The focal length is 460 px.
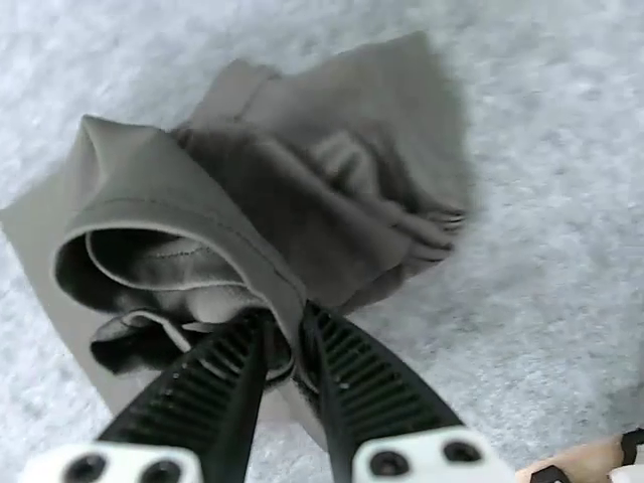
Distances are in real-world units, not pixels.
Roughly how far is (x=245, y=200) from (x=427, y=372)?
5.08 inches

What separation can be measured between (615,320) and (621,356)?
21mm

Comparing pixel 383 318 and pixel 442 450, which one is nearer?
pixel 442 450

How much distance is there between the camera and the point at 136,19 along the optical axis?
0.628 ft

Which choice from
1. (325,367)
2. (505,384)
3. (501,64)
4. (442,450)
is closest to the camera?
(442,450)

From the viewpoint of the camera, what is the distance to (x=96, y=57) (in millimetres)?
195

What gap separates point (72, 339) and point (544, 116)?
0.241 metres

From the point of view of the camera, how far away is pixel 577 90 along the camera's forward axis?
0.202m

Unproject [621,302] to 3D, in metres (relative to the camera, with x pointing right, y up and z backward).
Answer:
(0.155, -0.033, -0.228)

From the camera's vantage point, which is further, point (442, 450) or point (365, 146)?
point (365, 146)

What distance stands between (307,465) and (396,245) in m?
0.132

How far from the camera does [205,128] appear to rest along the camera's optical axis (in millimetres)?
202

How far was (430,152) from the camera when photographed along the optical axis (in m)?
0.207

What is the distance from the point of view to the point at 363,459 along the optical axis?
2.82 inches

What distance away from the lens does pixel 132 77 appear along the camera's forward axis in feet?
0.648

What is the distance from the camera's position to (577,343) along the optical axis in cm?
23.4

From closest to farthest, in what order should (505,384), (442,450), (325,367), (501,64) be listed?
(442,450) → (325,367) → (501,64) → (505,384)

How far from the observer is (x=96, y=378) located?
8.92 inches

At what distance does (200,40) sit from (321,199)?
0.084 m

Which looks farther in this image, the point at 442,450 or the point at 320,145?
the point at 320,145

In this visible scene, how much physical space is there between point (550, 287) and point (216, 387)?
7.54 inches

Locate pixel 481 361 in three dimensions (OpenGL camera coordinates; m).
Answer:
(0.088, -0.065, -0.236)

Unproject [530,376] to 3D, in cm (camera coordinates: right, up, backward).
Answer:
(11.5, -7.3, -23.8)
